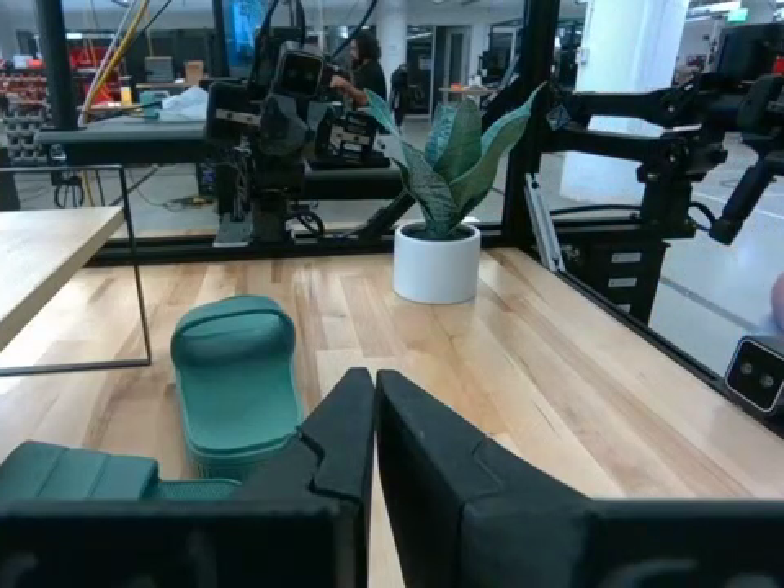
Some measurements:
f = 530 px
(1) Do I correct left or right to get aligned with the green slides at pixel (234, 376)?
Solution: Left.
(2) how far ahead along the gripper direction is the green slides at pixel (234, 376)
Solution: 9.8 in.
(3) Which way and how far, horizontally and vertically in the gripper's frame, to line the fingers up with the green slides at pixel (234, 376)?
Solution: Left by 3.1 in; down by 5.2 in.
